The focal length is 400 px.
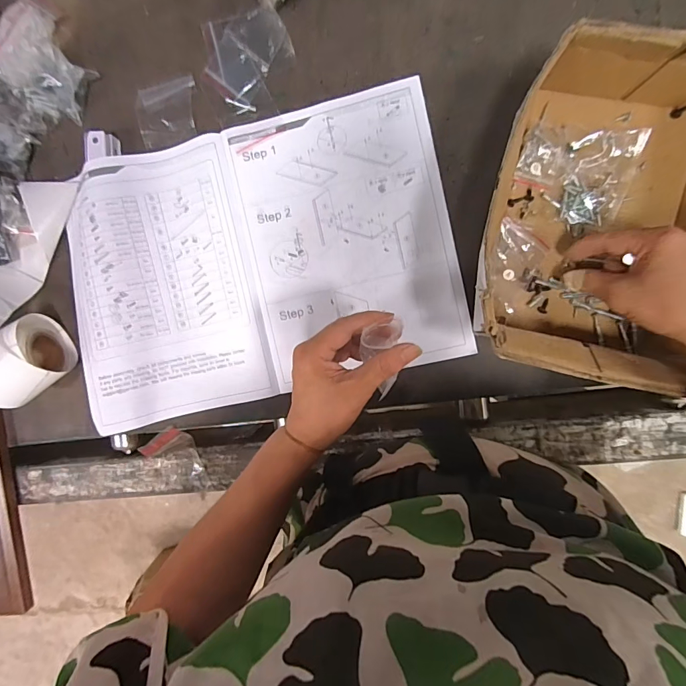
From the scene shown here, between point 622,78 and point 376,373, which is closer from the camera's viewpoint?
point 376,373

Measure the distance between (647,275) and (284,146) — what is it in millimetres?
342

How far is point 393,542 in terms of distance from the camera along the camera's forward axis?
0.219 meters

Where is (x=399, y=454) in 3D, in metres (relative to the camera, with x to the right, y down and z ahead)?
(0.045, 0.091, 0.335)

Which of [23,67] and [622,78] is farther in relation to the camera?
[23,67]

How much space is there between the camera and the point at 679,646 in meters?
0.172

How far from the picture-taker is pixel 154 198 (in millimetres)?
422

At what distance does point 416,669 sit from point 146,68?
21.61 inches

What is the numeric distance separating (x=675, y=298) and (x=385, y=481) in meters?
0.244

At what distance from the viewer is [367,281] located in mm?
414

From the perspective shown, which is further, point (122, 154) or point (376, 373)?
point (122, 154)

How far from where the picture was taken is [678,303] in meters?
0.292

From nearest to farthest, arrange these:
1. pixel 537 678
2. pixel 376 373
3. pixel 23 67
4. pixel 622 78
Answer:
pixel 537 678
pixel 376 373
pixel 622 78
pixel 23 67

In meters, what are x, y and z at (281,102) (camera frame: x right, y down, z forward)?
(-0.065, -0.252, 0.410)

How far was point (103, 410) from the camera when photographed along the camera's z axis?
16.67 inches

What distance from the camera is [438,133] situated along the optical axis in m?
0.402

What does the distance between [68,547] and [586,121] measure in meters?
1.936

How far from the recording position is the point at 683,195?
1.279ft

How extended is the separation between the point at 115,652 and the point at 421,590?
0.169 m

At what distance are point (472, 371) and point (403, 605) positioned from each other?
0.276 metres

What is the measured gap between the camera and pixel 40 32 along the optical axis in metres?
0.403

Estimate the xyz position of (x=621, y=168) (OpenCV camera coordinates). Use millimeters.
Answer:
(255, -161, 379)

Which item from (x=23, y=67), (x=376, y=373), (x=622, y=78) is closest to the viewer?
(x=376, y=373)
